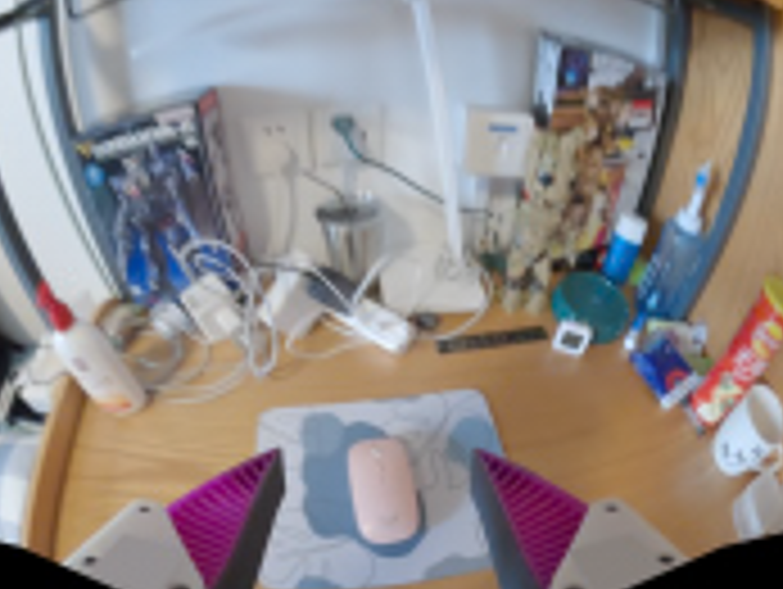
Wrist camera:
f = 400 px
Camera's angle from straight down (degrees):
48 deg
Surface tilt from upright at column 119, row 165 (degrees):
0 deg
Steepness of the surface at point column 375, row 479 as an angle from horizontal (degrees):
2 deg
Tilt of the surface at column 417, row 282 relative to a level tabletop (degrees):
0 deg
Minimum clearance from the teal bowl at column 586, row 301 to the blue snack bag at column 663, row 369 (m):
0.04 m
